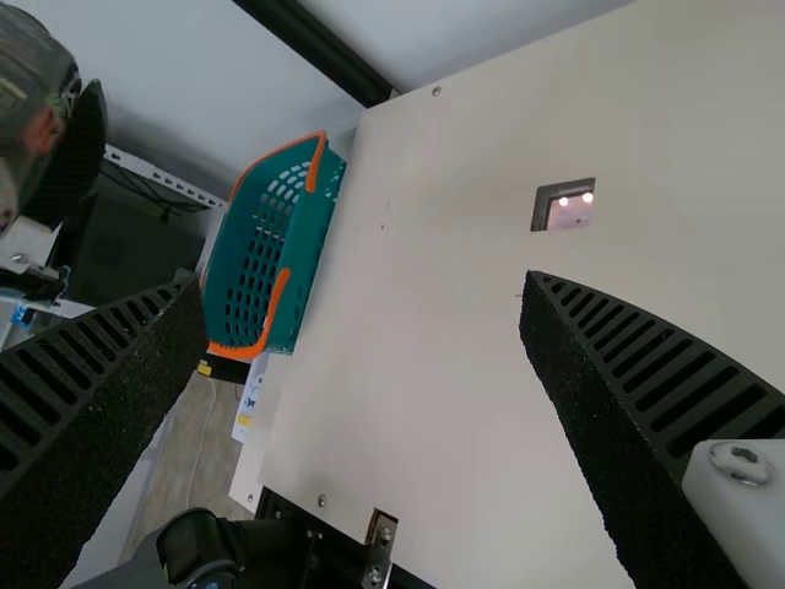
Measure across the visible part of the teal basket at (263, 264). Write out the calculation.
True span ≈ 39.5 cm
Opposite edges: (236, 359), (298, 140)
Apparent span = √((298 − 236)² + (359 − 140)²) = 228 px
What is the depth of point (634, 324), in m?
0.088
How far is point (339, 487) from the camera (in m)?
0.570
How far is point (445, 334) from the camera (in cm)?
52.9
